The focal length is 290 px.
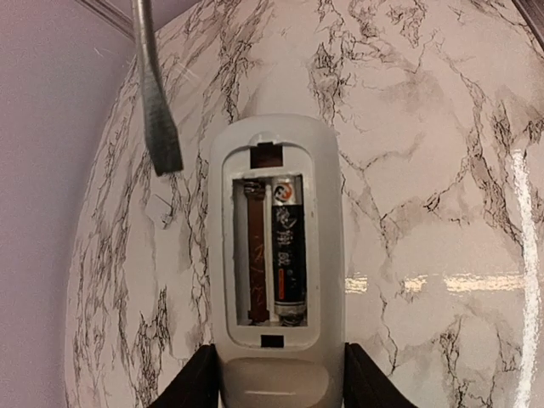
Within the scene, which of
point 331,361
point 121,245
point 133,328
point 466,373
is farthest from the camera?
point 121,245

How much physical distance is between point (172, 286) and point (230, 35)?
0.347 meters

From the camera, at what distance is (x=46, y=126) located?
1.418ft

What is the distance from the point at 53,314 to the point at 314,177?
599 millimetres

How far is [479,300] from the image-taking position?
0.141 meters

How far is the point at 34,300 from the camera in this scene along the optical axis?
0.391 m

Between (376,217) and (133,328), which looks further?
(133,328)

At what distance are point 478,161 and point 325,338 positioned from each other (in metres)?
0.165

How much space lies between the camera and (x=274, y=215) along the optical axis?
86mm

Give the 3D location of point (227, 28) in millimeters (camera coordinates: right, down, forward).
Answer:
(-76, -279, 377)

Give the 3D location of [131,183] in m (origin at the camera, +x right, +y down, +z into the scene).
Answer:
(-0.212, -0.039, 0.381)

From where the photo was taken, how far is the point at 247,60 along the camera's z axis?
0.320 metres

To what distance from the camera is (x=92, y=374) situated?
12.99 inches

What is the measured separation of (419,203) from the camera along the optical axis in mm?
179

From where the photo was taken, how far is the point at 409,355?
154 millimetres

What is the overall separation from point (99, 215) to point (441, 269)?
0.475 meters

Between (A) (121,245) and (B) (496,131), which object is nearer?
(B) (496,131)

